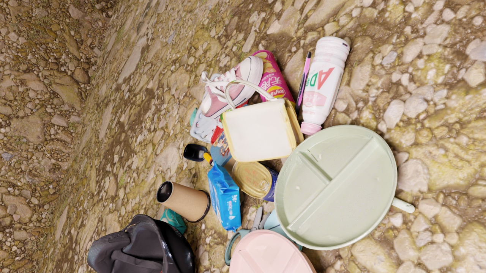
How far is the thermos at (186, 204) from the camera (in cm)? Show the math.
Edges: (156, 194), (209, 209)
Actual size parallel to the image plane ~ 14.6 cm
Size in the image = sqrt((209 - 156)**2 + (209 - 194)**2) = 55 px
Focal length ~ 350 px
Distance = focal length * actual size / size in the image = 350 * 14.6 / 55 = 92.9 cm
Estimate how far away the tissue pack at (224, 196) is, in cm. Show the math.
Edges: (219, 165), (228, 230)
Actual size parallel to the image plane ~ 15.3 cm
Size in the image = sqrt((228 - 219)**2 + (230 - 165)**2) = 66 px
Distance = focal length * actual size / size in the image = 350 * 15.3 / 66 = 81.1 cm
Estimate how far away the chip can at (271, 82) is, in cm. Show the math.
Edges: (266, 50), (293, 106)
Actual size parallel to the image plane ~ 15.0 cm
Size in the image = sqrt((293 - 266)**2 + (106 - 50)**2) = 62 px
Distance = focal length * actual size / size in the image = 350 * 15.0 / 62 = 84.7 cm
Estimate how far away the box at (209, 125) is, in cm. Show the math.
Edges: (247, 98), (208, 143)
Actual size parallel to the image plane ~ 16.9 cm
Size in the image = sqrt((247 - 208)**2 + (143 - 98)**2) = 60 px
Distance = focal length * actual size / size in the image = 350 * 16.9 / 60 = 98.6 cm
